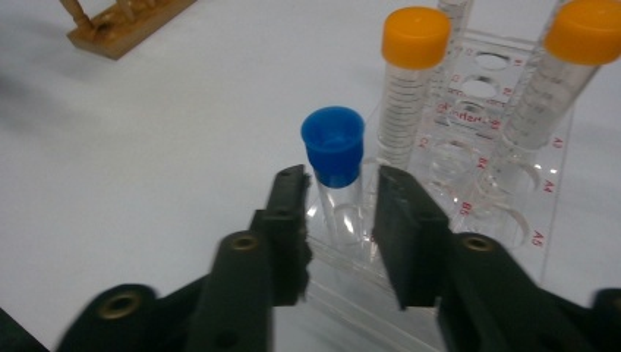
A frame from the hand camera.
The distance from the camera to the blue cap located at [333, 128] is 8.3 cm.
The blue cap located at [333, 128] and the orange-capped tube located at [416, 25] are 4.7 cm apart.
